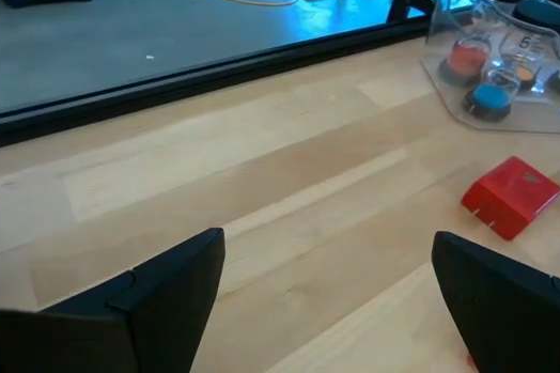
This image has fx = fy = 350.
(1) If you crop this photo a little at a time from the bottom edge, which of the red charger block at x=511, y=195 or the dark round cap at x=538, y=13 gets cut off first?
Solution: the red charger block
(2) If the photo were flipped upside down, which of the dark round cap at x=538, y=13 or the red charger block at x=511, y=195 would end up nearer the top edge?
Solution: the red charger block
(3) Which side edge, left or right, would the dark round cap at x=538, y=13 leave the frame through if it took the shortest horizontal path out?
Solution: right
